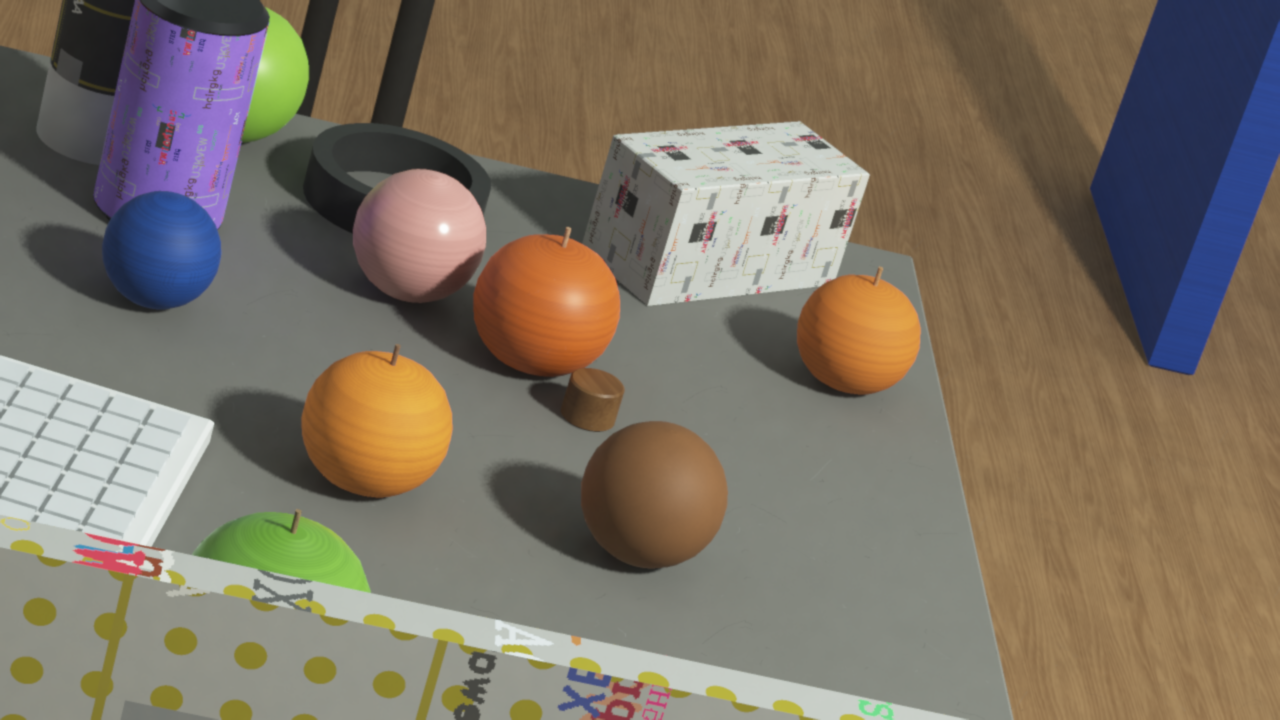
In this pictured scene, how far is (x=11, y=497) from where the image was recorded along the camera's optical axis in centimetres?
145.3

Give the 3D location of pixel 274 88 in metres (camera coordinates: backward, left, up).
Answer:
(-1.813, 0.192, 0.142)

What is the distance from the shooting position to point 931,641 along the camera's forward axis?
5.201ft

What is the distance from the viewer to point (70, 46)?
1.76 m

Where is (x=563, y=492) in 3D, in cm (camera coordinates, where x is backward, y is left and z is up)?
(-161.5, 3.6, -6.2)

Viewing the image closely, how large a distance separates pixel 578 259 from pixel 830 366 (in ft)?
0.51

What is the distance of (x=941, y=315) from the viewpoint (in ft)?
11.15

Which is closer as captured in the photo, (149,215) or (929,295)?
(149,215)

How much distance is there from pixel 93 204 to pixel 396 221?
16.1cm

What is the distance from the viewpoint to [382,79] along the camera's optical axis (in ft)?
9.76

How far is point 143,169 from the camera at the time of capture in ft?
5.60

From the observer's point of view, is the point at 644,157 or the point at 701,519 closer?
the point at 701,519

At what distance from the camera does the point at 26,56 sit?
6.155 ft

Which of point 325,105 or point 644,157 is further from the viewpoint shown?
point 325,105

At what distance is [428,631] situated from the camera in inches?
46.04

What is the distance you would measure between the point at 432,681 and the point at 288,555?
208 millimetres

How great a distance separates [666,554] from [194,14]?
0.36 metres
